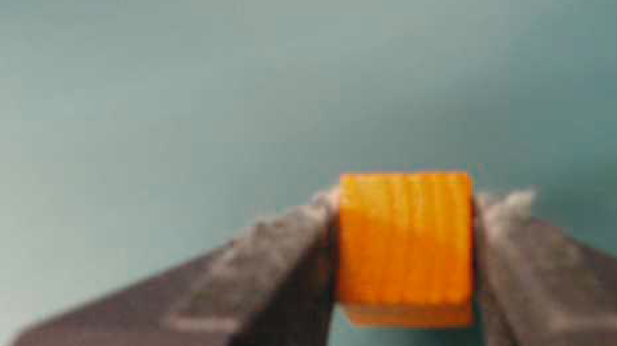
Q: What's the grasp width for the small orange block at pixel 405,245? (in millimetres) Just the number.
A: 21
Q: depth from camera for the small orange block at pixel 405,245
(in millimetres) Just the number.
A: 138
